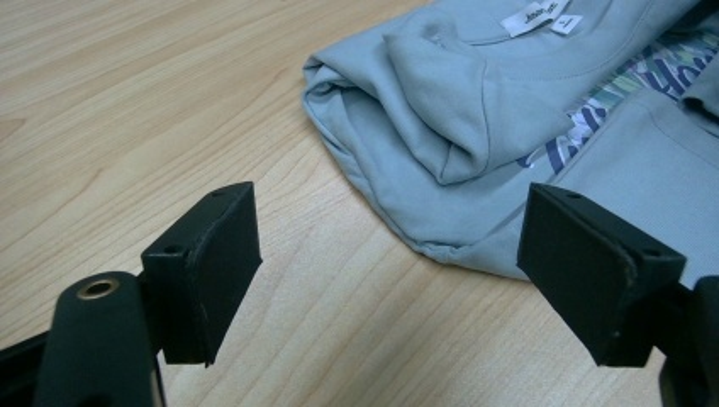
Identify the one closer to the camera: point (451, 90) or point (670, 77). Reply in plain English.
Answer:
That's point (451, 90).
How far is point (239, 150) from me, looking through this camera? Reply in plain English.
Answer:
7.5 inches, roughly.
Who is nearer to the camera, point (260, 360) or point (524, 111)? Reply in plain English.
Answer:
The nearer one is point (260, 360).
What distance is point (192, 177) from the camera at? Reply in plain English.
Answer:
Maybe 7.2 inches.
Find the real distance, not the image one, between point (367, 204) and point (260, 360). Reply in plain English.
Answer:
Roughly 3.1 inches.
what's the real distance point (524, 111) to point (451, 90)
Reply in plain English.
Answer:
Approximately 1.7 inches.
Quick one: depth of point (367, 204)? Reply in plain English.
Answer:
Estimated at 6.8 inches.
